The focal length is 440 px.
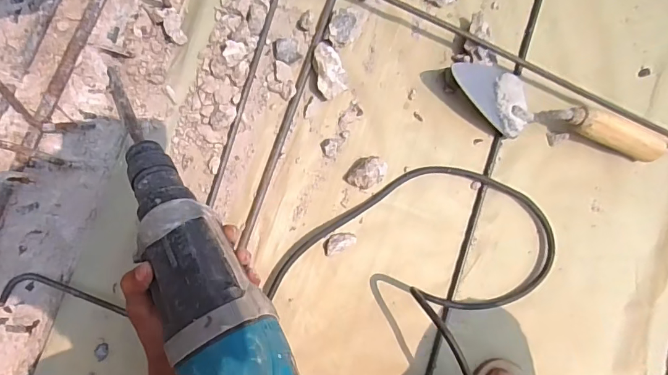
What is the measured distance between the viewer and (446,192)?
530 mm

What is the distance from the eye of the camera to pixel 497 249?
1.743 ft

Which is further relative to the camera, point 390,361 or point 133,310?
point 390,361

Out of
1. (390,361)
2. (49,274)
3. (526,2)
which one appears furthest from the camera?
(526,2)

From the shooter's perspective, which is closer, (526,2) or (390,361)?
(390,361)

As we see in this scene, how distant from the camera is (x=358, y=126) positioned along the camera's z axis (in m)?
0.517

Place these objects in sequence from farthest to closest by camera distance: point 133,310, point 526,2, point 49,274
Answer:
point 526,2 > point 49,274 > point 133,310

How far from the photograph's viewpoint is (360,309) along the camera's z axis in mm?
503

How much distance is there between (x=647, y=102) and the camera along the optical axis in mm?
574

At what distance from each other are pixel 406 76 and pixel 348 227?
18.5cm

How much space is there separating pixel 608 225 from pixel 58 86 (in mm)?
611

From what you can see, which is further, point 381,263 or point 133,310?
point 381,263

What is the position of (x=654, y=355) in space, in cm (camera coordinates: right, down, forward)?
(36.7, 19.7, 54.7)

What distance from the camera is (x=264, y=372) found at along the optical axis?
271 millimetres

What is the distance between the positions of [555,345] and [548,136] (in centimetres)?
24.0

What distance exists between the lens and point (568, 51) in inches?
21.96

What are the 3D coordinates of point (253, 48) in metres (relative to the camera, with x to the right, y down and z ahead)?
(-0.091, -0.152, 0.492)

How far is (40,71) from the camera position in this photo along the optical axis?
0.399 meters

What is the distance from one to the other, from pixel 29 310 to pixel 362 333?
14.25 inches

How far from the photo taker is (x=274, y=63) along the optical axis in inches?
19.70

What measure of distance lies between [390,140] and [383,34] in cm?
12.1

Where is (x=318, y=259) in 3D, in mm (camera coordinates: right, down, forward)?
(-19, 82, 497)
